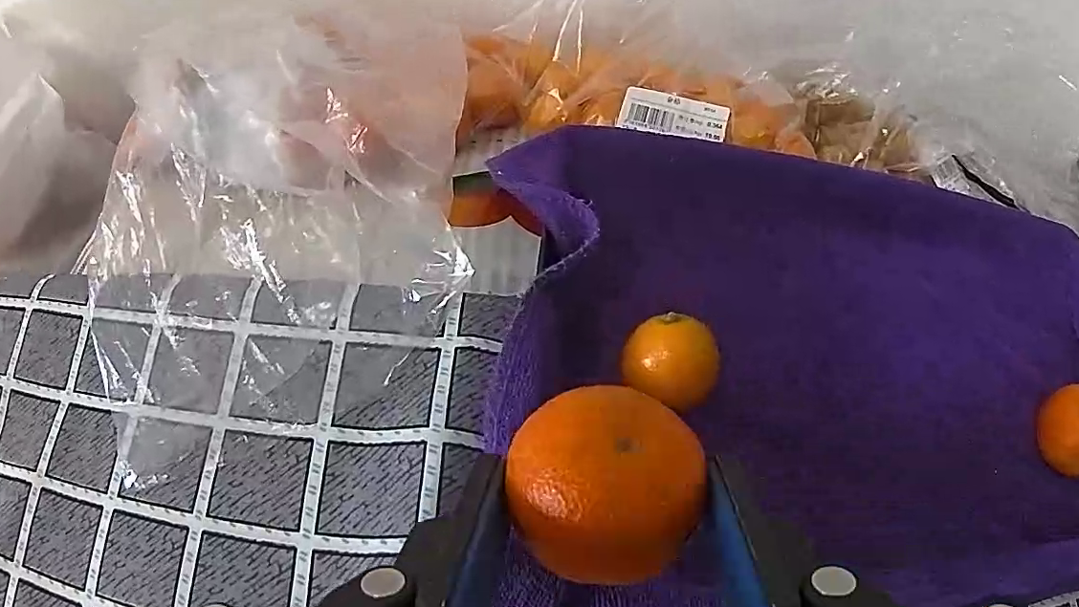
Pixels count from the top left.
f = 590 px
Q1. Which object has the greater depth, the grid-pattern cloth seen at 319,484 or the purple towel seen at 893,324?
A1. The purple towel.

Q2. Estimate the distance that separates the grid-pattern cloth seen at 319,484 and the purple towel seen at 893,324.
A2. 24.9 cm.

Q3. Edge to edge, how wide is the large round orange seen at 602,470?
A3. 3.8 cm.

